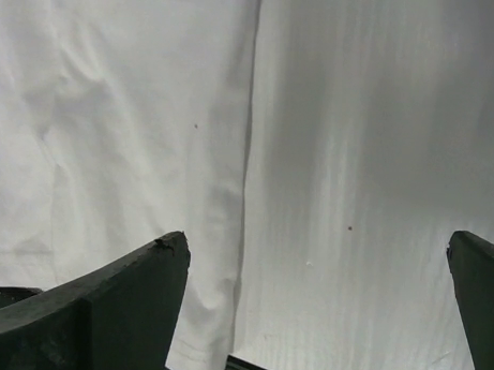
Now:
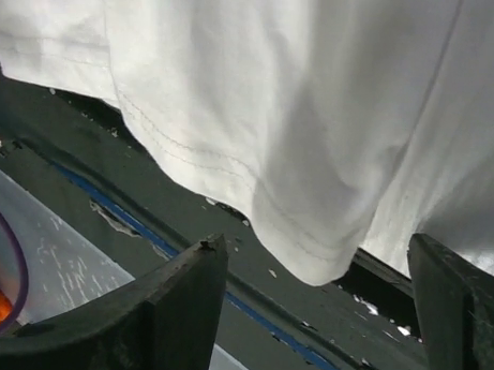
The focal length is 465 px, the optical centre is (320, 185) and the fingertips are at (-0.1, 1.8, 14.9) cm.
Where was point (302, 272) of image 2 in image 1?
out of view
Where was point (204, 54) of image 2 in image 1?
[113, 245]
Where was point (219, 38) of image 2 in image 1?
[123, 234]
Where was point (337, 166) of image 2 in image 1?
[197, 292]
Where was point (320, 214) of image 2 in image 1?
[197, 333]
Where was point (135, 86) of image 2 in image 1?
[70, 272]
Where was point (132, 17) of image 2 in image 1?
[68, 230]
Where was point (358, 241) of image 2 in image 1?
[227, 349]
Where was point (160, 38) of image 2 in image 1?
[86, 239]
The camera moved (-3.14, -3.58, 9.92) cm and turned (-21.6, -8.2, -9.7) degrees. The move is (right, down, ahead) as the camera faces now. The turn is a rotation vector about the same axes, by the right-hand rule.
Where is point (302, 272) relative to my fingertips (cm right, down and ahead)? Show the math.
In image 1: out of view, so can't triangulate
Depth by eye ≈ 15.7 cm
Right of the camera = (x − centre x) × depth ÷ focal length = (302 − 320) × 15.7 ÷ 465 = -0.6 cm
Down from the camera = (y − centre y) × depth ÷ focal length = (272 − 185) × 15.7 ÷ 465 = 2.9 cm
Offset = (right, down, depth) − fingertips = (-0.6, 2.9, 15.7) − (-0.1, 1.8, 14.9) = (-0.5, 1.1, 0.8) cm
Between the fingers? maybe
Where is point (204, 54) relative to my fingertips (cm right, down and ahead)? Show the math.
In image 1: (113, 245)
Lens distortion: small, but the parallax is too slight for a reliable depth
Depth by eye ≈ 14.4 cm
Right of the camera = (x − centre x) × depth ÷ focal length = (204 − 320) × 14.4 ÷ 465 = -3.6 cm
Down from the camera = (y − centre y) × depth ÷ focal length = (54 − 185) × 14.4 ÷ 465 = -4.1 cm
Offset = (right, down, depth) − fingertips = (-3.6, -4.1, 14.4) − (-0.1, 1.8, 14.9) = (-3.5, -5.9, -0.5) cm
Between the fingers? no
